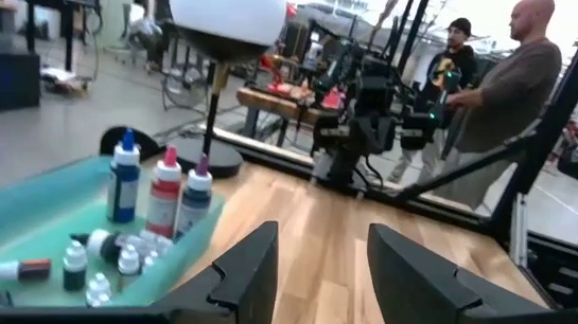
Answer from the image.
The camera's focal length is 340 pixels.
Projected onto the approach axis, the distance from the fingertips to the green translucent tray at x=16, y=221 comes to 23cm.
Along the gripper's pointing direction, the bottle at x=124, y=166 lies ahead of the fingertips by 30cm.
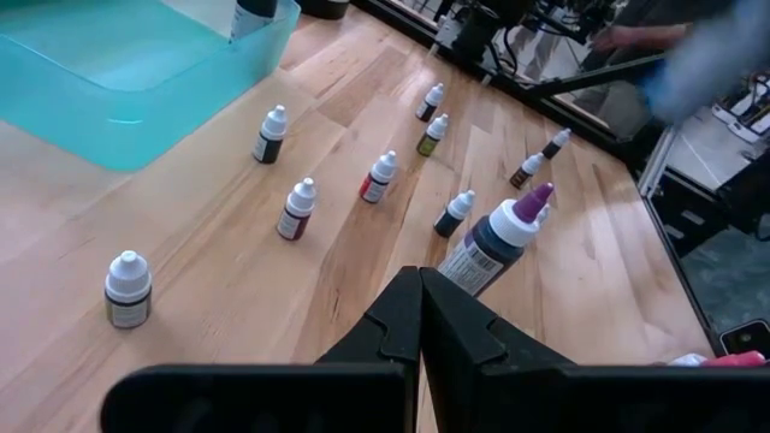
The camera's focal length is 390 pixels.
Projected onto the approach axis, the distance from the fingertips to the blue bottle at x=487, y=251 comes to 12cm.
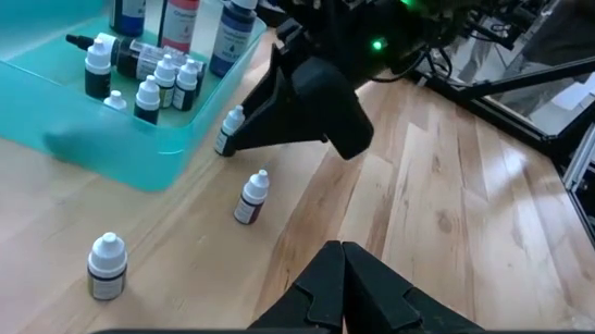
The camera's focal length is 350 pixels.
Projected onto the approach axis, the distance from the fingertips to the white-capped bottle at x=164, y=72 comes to 24cm.
